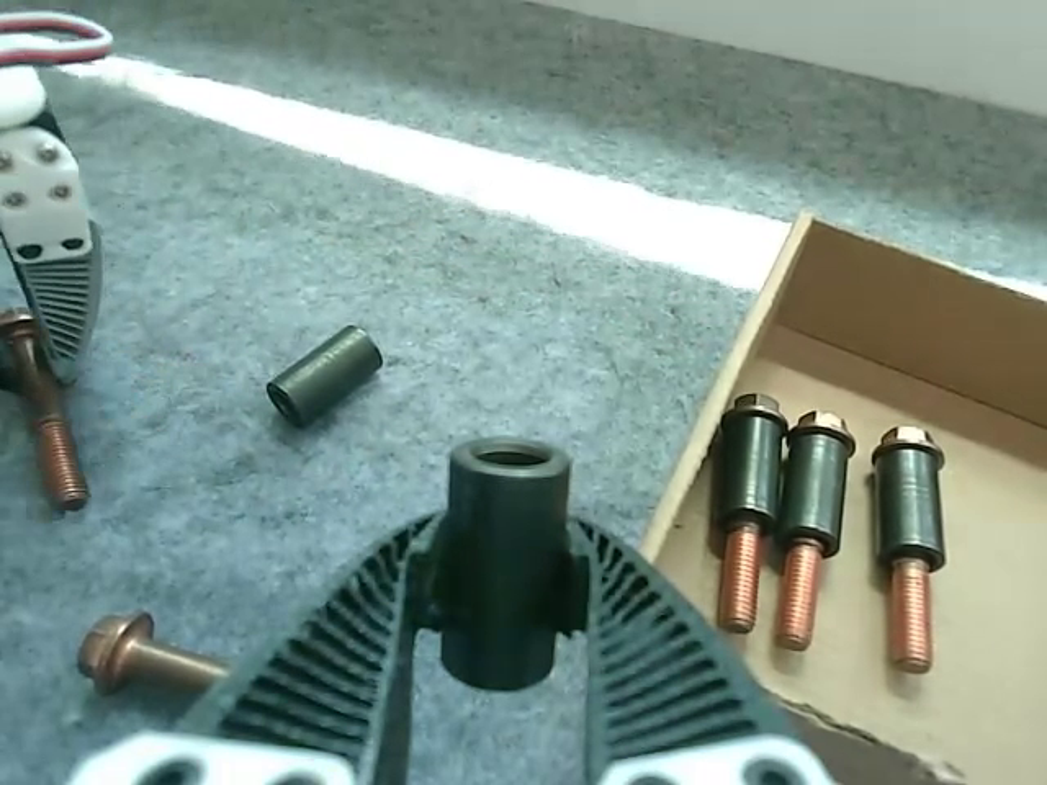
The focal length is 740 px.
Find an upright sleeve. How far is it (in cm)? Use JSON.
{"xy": [509, 491], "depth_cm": 10.8}
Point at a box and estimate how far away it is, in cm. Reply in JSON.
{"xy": [918, 327], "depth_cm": 25.4}
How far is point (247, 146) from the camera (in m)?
0.32
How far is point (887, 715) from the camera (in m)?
0.20
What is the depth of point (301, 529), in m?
0.21
